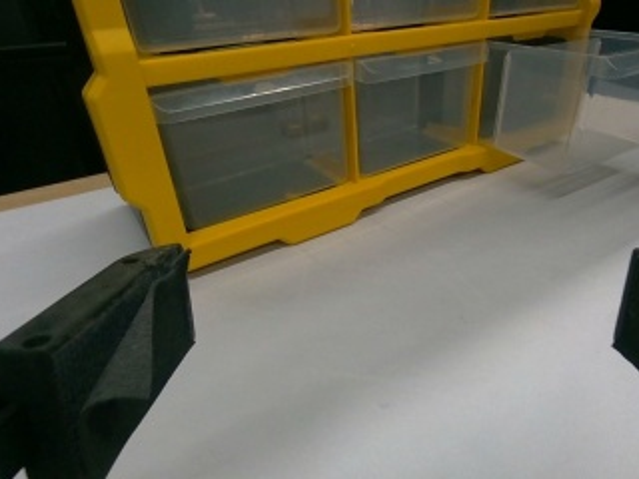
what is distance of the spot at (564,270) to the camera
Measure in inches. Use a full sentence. The range from the camera to the spot at (564,270) is 9.5 in.
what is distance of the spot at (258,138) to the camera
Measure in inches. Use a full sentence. The range from the camera to the spot at (258,138) is 10.2 in.
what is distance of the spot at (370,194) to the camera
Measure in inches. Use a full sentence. The range from the camera to the spot at (370,194) is 12.1 in.
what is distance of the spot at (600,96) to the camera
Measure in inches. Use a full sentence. The range from the camera to the spot at (600,96) is 10.6 in.
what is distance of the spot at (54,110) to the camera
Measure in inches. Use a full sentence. The range from the camera to the spot at (54,110) is 46.2 in.
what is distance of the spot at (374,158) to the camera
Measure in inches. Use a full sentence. The range from the camera to the spot at (374,158) is 12.3 in.
